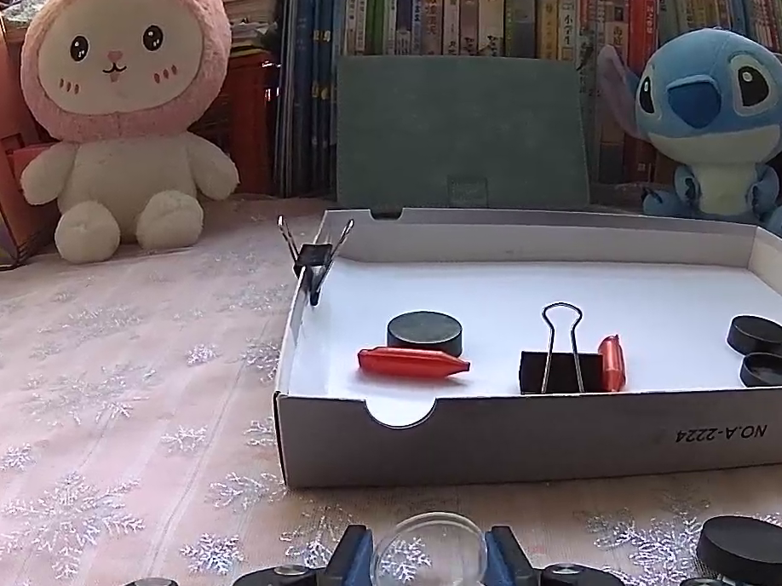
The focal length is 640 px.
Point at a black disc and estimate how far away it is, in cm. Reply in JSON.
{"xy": [424, 330], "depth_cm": 27.9}
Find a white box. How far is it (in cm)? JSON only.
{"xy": [646, 280], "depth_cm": 37.7}
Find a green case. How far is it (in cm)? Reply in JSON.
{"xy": [428, 130], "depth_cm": 50.8}
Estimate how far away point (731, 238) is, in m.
0.406
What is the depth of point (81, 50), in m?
0.352
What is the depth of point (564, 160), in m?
0.520
